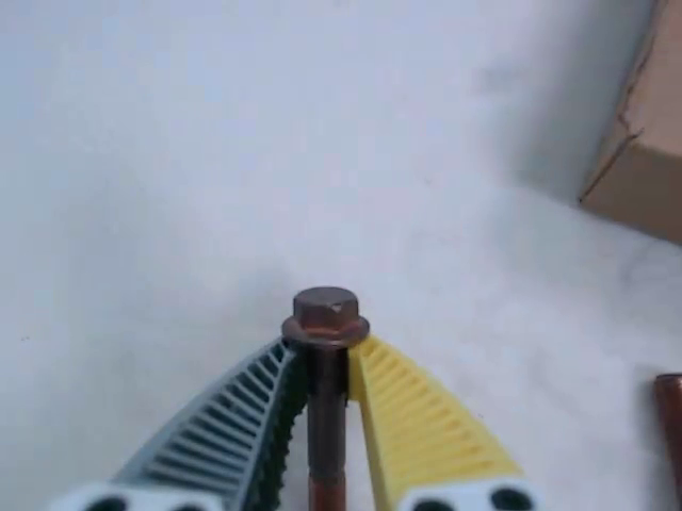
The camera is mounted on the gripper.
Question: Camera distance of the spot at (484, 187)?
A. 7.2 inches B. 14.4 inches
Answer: A. 7.2 inches

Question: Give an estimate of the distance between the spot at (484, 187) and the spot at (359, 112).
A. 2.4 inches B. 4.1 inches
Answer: A. 2.4 inches

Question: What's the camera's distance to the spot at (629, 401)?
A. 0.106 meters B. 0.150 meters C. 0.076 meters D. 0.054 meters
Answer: B. 0.150 meters

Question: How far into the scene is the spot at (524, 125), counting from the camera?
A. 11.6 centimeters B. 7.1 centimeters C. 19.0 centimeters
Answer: C. 19.0 centimeters

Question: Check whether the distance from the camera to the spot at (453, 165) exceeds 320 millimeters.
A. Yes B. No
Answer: B. No

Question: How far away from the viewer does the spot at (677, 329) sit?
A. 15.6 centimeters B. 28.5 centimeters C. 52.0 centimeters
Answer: A. 15.6 centimeters

